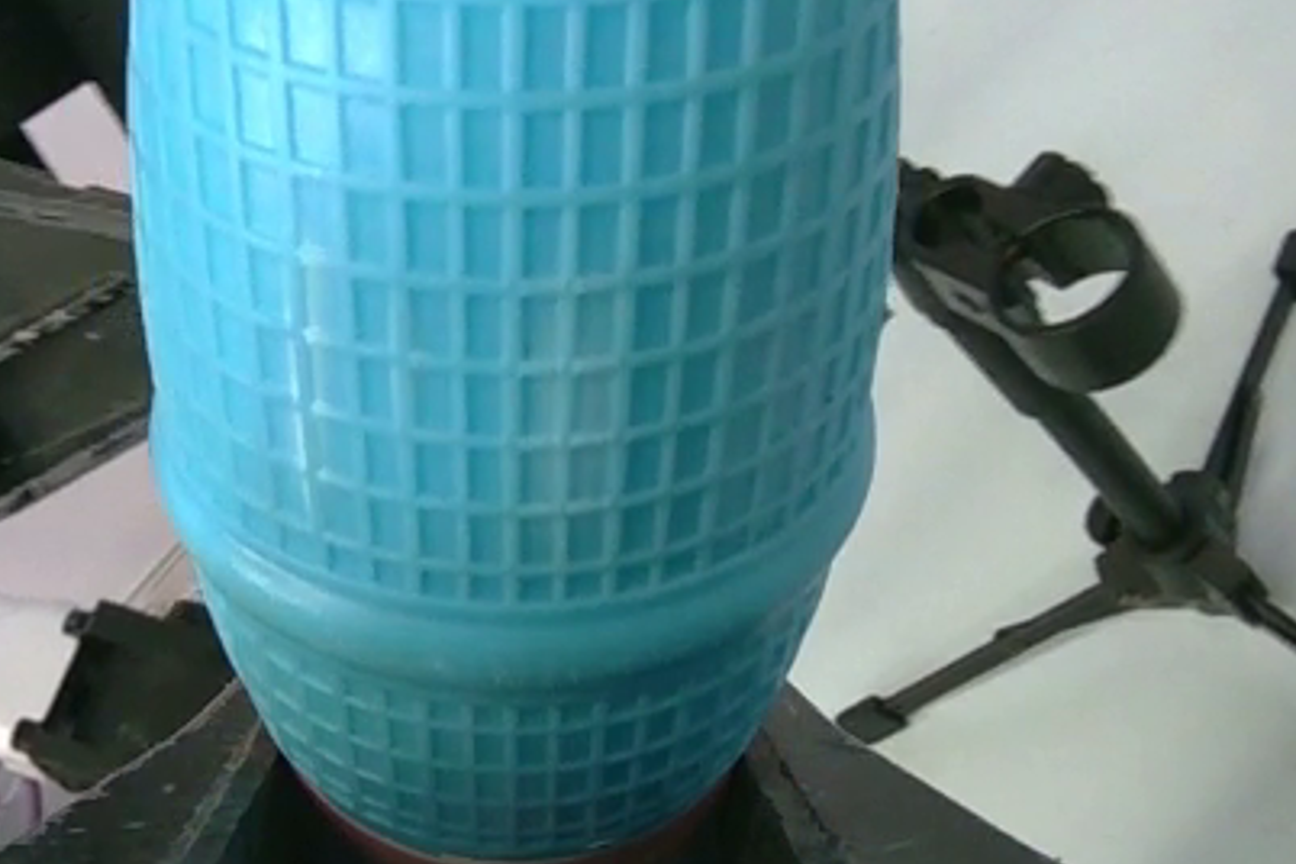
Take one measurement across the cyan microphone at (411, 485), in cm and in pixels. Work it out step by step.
Actual size ≈ 4.1 cm
Opposite edges: (159, 485), (865, 485)
Apparent size = 865 − 159 = 706 px
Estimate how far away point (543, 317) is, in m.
0.064
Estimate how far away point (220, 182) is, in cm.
6.5
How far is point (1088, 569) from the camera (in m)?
0.433
